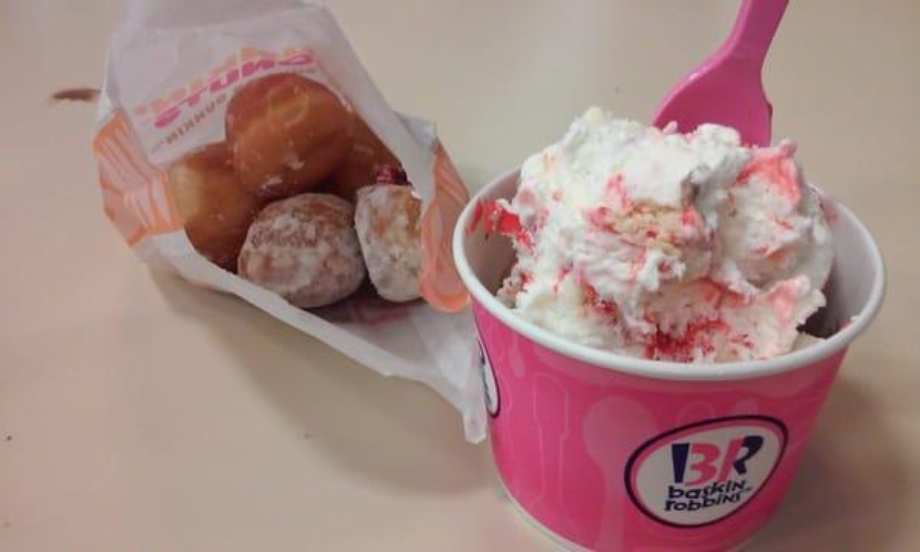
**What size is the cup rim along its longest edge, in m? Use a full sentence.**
The longest visible dimension of the cup rim is 0.088 meters.

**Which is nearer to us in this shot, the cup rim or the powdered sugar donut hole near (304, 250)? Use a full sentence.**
In the comparison between the cup rim and the powdered sugar donut hole near (304, 250), the closer to the camera is the cup rim.

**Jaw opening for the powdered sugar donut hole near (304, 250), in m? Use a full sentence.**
Width-wise, the powdered sugar donut hole near (304, 250) comes in at 0.036 meters.

